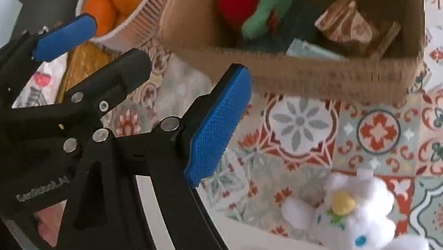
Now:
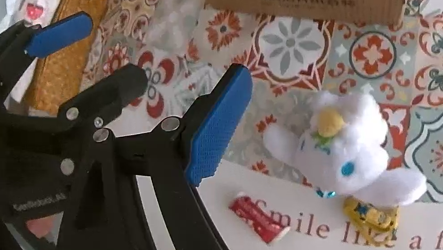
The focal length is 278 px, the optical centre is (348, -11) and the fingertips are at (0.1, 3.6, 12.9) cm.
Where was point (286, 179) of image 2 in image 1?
[304, 241]
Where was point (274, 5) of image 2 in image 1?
[282, 90]
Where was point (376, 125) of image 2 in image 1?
[384, 201]
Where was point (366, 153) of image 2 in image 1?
[376, 227]
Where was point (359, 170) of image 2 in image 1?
[371, 242]
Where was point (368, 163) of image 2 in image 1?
[378, 235]
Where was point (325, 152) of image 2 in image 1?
[340, 227]
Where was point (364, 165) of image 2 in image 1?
[374, 237]
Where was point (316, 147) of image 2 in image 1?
[332, 223]
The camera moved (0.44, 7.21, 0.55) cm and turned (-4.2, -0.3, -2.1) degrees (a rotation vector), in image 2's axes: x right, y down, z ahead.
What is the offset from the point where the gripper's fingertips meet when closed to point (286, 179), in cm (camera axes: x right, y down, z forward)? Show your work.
In image 1: (304, 241)
Lens distortion: too large to triangulate
Depth by eye ≈ 22.8 cm
Right of the camera ≈ -6.2 cm
Down from the camera ≈ 19.3 cm
Offset = (right, down, depth) - fingertips = (-6.2, 19.3, 22.8) - (0.1, 3.6, 12.9) = (-6.3, 15.7, 9.9) cm
If I closed now, would that point be between the fingertips? no
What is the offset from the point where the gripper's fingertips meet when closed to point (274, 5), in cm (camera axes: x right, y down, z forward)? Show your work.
In image 1: (282, 90)
Lens distortion: too large to triangulate
Depth by eye ≈ 29.3 cm
Right of the camera ≈ -8.0 cm
Down from the camera ≈ 1.7 cm
Offset = (right, down, depth) - fingertips = (-8.0, 1.7, 29.3) - (0.1, 3.6, 12.9) = (-8.1, -1.9, 16.4) cm
If I closed now, would that point be between the fingertips? no
